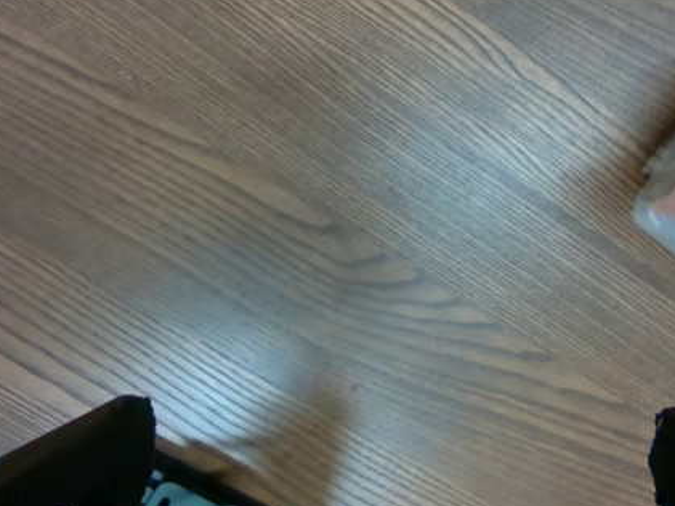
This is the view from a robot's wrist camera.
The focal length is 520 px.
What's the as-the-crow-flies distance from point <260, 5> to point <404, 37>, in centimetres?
Around 9.3 centimetres, point to point.

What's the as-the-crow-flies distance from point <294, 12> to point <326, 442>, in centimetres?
Around 29.4 centimetres, point to point.

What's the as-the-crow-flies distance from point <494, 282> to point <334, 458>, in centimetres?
Around 17.3 centimetres, point to point.

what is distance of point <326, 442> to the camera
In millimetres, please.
Roughly 382 millimetres from the viewpoint.

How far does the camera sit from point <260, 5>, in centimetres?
33.1 centimetres, roughly.

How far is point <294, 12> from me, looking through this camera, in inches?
13.0 inches or so.

